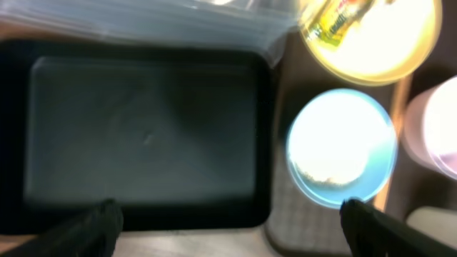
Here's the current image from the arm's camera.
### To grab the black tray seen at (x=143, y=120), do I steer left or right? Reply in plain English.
I'm going with left.

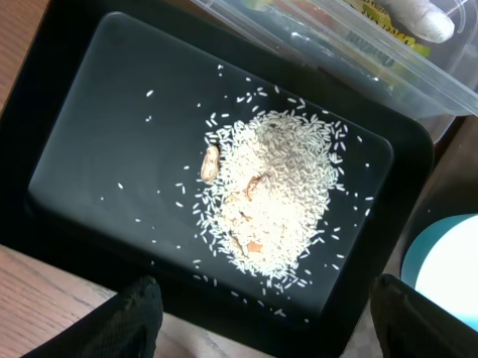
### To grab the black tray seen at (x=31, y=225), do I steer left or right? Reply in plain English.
I'm going with left.

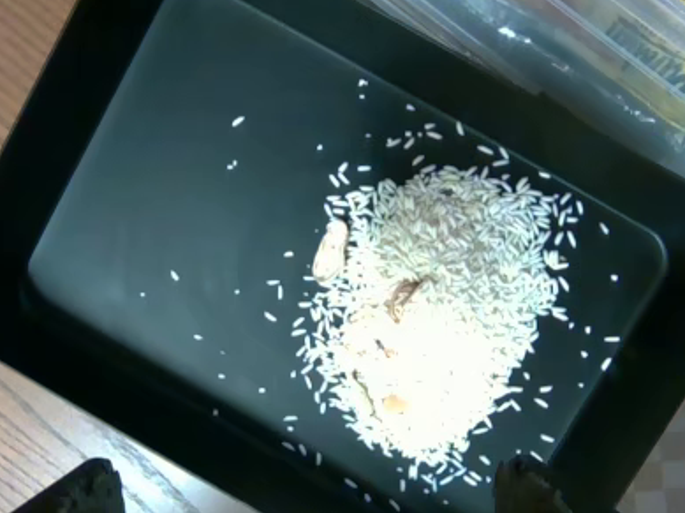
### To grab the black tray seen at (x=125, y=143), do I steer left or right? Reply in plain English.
I'm going with left.

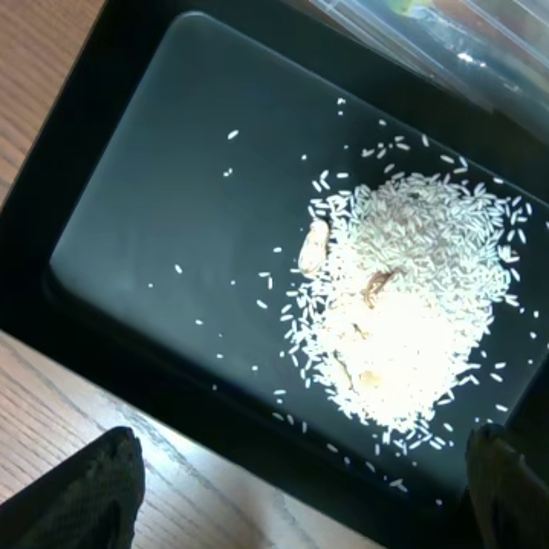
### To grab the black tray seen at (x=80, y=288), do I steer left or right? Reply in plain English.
I'm going with left.

